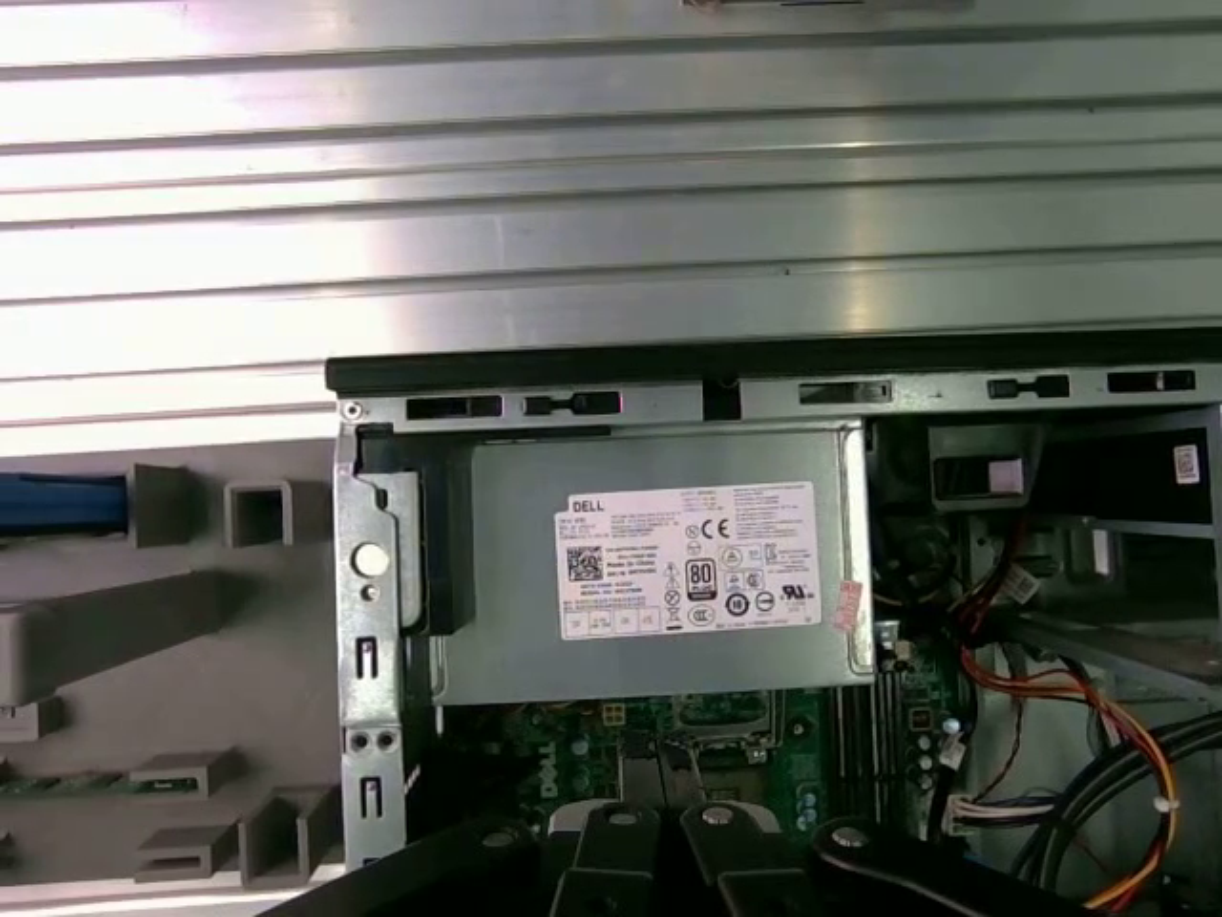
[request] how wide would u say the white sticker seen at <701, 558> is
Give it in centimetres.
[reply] 4.2
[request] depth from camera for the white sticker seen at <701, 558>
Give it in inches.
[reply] 8.8
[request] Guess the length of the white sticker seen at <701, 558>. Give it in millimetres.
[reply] 76
